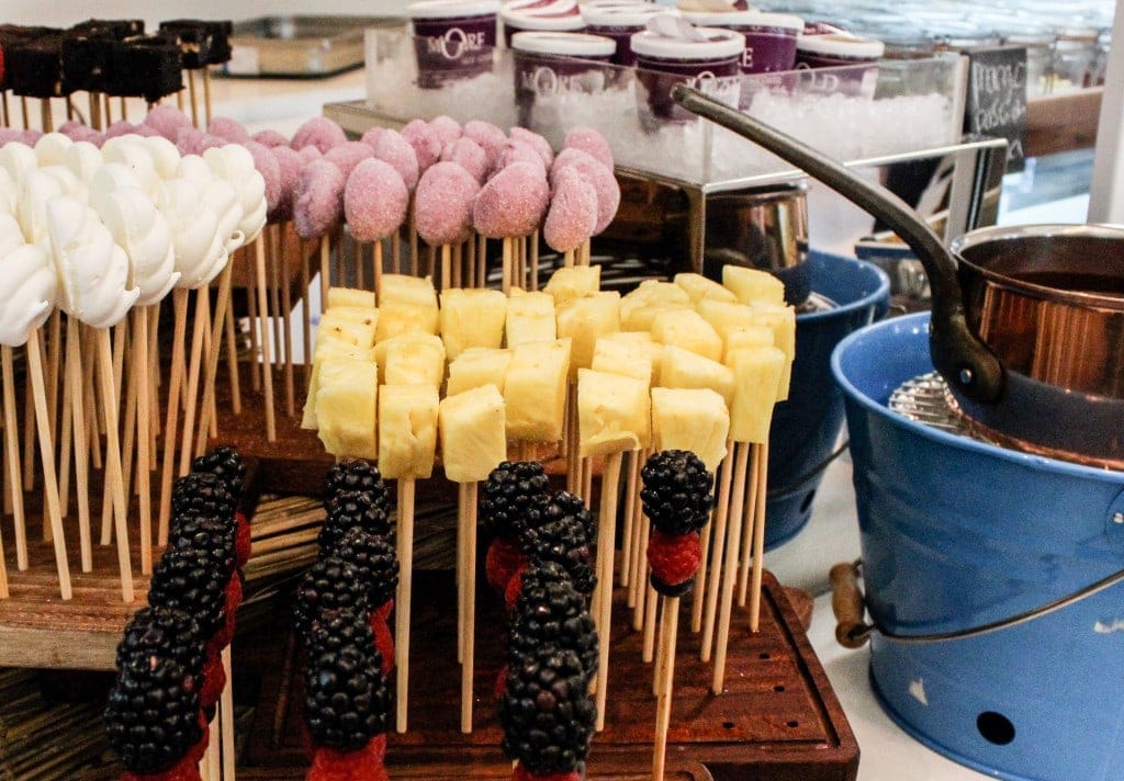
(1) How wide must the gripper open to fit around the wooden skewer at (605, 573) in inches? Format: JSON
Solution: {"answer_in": 0.2}
